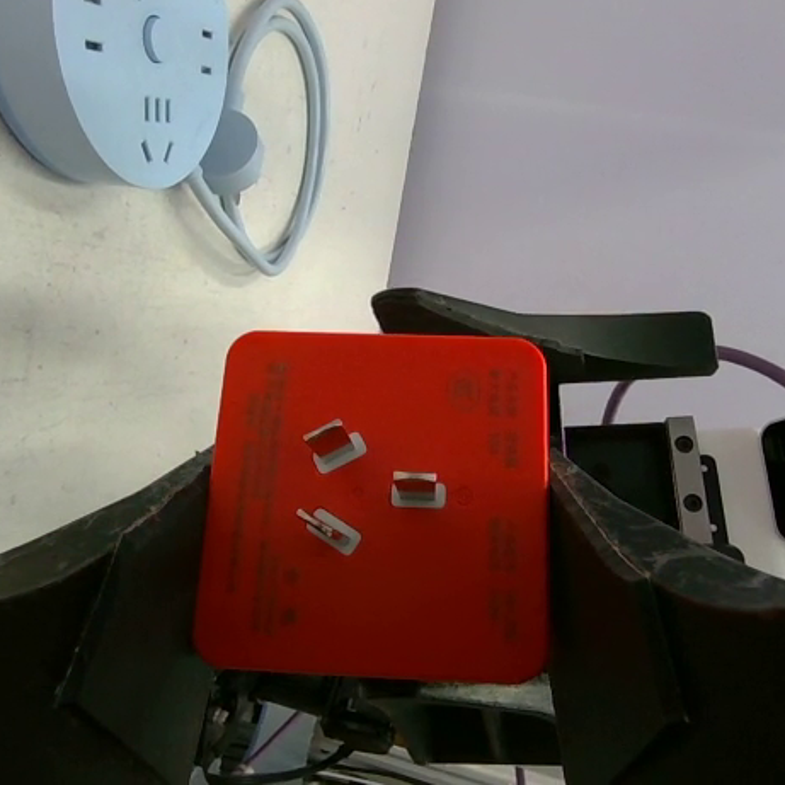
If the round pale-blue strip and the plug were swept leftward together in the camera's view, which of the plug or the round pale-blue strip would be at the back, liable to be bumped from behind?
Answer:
The plug
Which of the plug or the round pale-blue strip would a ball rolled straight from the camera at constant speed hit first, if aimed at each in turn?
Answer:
The plug
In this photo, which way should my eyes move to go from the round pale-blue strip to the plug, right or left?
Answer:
Right
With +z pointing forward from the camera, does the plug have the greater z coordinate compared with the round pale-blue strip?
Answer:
No
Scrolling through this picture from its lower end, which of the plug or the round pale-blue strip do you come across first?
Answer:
The plug
